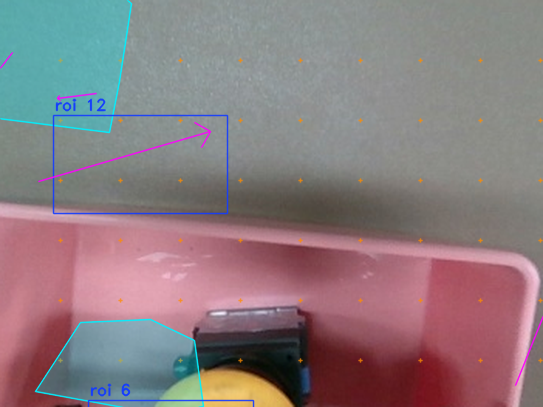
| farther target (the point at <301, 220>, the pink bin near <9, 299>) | point at <301, 220> |
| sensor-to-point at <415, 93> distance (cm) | 20.8 |
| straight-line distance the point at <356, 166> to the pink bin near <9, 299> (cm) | 11.7 |
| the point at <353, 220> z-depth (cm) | 21.3 |
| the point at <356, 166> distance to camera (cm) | 21.0 |
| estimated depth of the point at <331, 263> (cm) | 21.3 |
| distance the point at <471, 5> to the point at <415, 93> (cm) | 3.6 |
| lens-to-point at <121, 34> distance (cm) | 20.7 |
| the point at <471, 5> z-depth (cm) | 20.4 |
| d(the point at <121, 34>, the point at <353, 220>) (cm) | 10.2 |
